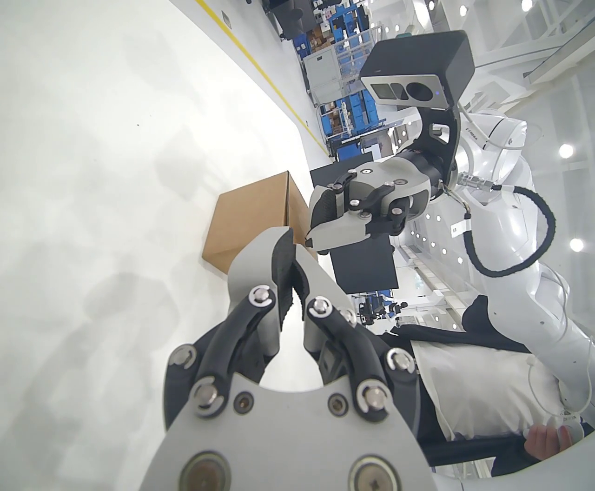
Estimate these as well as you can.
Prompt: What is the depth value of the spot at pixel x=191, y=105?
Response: I'd estimate 22.5 centimetres.

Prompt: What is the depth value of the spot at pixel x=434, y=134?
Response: I'd estimate 19.6 centimetres.

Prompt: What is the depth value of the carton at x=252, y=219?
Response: I'd estimate 19.2 centimetres.

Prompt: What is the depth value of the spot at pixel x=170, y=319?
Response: I'd estimate 15.2 centimetres.

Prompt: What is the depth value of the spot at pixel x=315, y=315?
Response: I'd estimate 8.0 centimetres.

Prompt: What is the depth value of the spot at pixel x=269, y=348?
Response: I'd estimate 8.8 centimetres.

